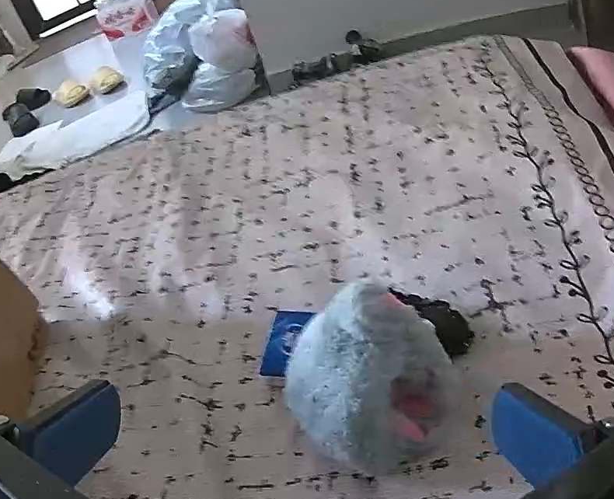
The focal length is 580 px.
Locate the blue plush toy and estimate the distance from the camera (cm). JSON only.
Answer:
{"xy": [370, 375], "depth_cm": 27.9}

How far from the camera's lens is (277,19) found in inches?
59.34

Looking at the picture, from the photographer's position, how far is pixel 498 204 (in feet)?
1.36

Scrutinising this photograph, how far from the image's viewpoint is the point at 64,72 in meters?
2.46

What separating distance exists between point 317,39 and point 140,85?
2.529ft

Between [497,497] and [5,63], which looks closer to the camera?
[497,497]

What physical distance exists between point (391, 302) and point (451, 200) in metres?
0.17

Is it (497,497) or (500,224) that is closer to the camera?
(497,497)

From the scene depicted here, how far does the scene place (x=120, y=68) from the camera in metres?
2.21

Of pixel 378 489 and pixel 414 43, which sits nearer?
pixel 378 489

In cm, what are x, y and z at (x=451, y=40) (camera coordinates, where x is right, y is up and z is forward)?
(40.2, 57.9, 150.1)

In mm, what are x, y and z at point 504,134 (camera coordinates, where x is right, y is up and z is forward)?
(163, 95, 455)

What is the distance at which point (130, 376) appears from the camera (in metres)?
0.41

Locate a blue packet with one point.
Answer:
(286, 344)

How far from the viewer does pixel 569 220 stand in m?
0.38

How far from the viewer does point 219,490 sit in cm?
32.0

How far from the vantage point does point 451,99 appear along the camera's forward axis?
0.53 meters

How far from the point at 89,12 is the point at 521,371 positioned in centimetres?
334.4

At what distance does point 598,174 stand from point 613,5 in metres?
0.30
